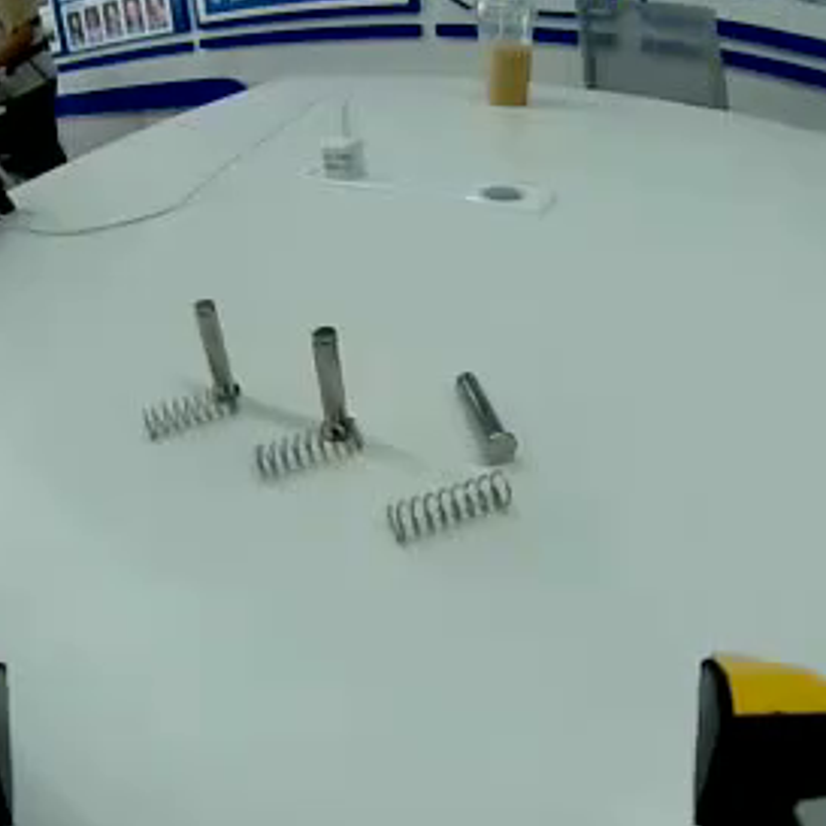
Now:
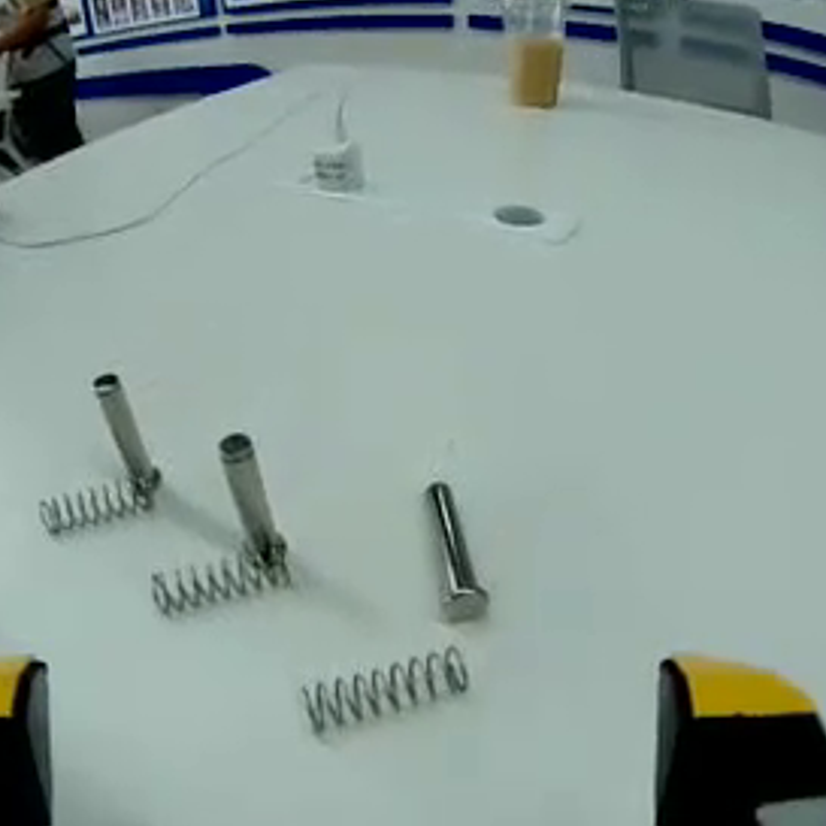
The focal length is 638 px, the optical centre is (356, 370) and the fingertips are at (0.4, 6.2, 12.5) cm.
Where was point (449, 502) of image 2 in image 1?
[475, 387]
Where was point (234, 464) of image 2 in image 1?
[322, 347]
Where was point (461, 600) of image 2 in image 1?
[497, 442]
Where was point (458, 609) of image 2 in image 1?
[496, 451]
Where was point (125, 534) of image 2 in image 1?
[216, 430]
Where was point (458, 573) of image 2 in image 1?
[491, 429]
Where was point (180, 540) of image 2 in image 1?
[265, 428]
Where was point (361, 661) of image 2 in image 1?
[429, 485]
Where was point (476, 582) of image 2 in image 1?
[507, 431]
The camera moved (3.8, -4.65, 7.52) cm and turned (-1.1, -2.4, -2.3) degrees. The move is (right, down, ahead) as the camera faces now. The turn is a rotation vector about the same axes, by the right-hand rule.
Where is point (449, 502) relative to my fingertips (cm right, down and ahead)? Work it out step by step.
In image 1: (475, 387)
Lens distortion: small
With the camera's turn undone = (475, 387) rotated by (1.1, 2.4, 2.3) degrees = (502, 380)
Parallax in y = 380 − 502 = -122 px
Pixels from centre = 380 − 370 = 10 px
Depth = (focal length × move down − pixels from centre × move ahead) / parallax = (638 × (-4.65) − 10 × 7.52) / (-122) = (-2966.7 − 75.2) / (-122) = -3041.9 / (-122) = 24.9 cm
Right of the camera = (x − centre x) × depth / focal length = (449 − 356) × 24.9 / 638 = 3.6 cm
Down from the camera = (y − centre y) × depth / focal length = (502 − 370) × 24.9 / 638 = 5.2 cm
Offset = (right, down, depth) − fingertips = (3.6, 5.2, 24.9) − (0.4, 6.2, 12.5) = (3.2, -1.0, 12.4) cm
Would the fingertips close on that exact spot? no
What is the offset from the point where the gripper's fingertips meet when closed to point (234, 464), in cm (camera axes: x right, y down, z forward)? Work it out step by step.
In image 1: (322, 347)
Lens distortion: small
With the camera's turn undone = (322, 347) rotated by (1.1, 2.4, 2.3) degrees = (350, 334)
Parallax in y = 334 − 464 = -130 px
Pixels from centre = 334 − 370 = -36 px
Depth = (focal length × move down − pixels from centre × move ahead) / parallax = (638 × (-4.65) − (-36) × 7.52) / (-130) = (-2966.7 − (-270.72)) / (-130) = -2695.98 / (-130) = 20.7 cm
Right of the camera = (x − centre x) × depth / focal length = (234 − 356) × 20.7 / 638 = -4.0 cm
Down from the camera = (y − centre y) × depth / focal length = (464 − 370) × 20.7 / 638 = 3.0 cm
Offset = (right, down, depth) − fingertips = (-4.0, 3.0, 20.7) − (0.4, 6.2, 12.5) = (-4.4, -3.2, 8.2) cm
Would the fingertips close on that exact spot? no
